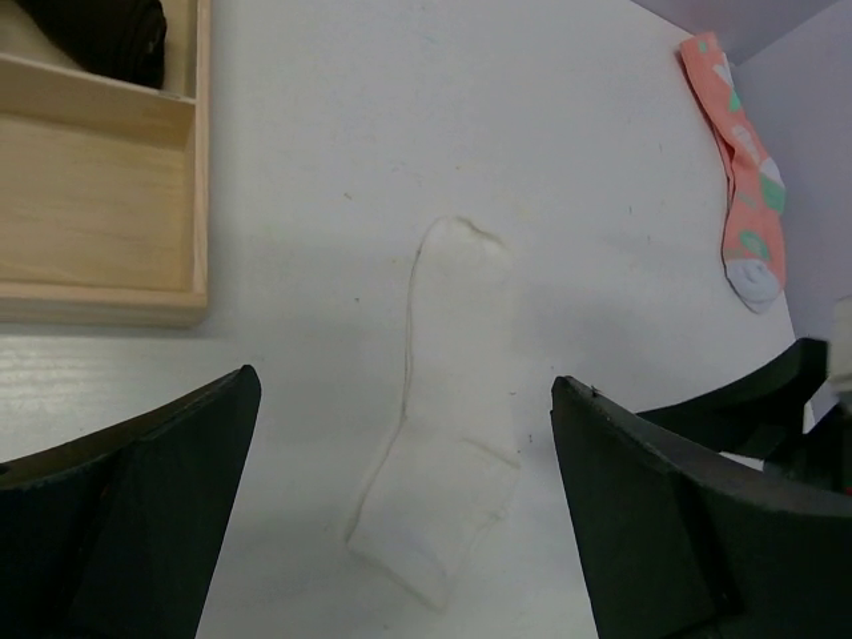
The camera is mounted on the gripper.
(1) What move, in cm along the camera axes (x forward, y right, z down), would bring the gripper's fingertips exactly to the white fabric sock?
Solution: (20.4, 1.9, 9.3)
